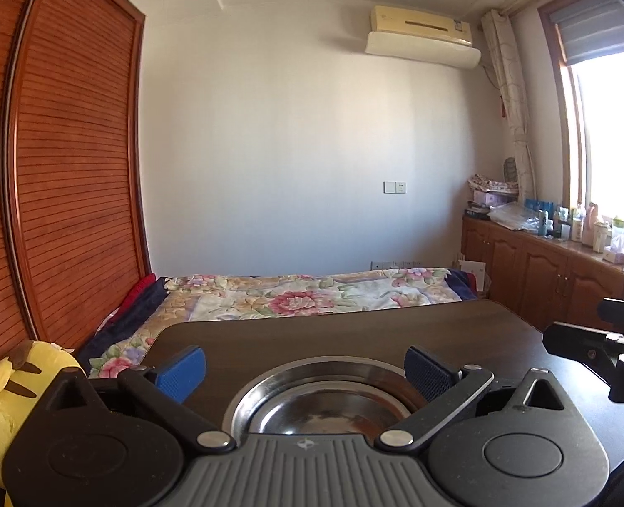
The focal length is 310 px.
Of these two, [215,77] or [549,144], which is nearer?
[549,144]

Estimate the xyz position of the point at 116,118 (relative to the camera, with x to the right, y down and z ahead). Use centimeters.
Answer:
(-79.0, -57.1, 99.6)

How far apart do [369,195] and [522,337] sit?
1866 millimetres

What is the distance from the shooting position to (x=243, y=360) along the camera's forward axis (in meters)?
0.422

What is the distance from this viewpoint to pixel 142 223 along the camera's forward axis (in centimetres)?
126.0

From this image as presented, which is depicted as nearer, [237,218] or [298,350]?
[298,350]

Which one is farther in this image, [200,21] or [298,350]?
[200,21]

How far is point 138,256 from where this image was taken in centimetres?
123.6

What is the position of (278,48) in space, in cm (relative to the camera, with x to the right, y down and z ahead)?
(-24.1, -153.4, 193.8)

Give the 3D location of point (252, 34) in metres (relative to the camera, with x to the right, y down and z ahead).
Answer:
(-0.438, -1.677, 1.898)

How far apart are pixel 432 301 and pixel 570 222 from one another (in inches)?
44.34

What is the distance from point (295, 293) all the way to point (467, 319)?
36.94 inches

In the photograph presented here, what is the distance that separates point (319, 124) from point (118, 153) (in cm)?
143.1

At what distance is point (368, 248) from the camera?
2302 mm

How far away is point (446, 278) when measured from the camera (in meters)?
1.452

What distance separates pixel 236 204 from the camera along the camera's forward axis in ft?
7.186

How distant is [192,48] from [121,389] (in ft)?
8.539

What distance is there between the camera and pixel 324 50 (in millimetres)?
1953

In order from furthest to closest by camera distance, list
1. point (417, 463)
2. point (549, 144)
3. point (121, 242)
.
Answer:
point (549, 144) → point (121, 242) → point (417, 463)

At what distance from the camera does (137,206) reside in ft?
3.997

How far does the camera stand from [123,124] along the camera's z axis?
3.468ft

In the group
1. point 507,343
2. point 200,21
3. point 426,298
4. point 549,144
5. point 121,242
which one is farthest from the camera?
point 200,21

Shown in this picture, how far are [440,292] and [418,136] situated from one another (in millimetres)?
1337
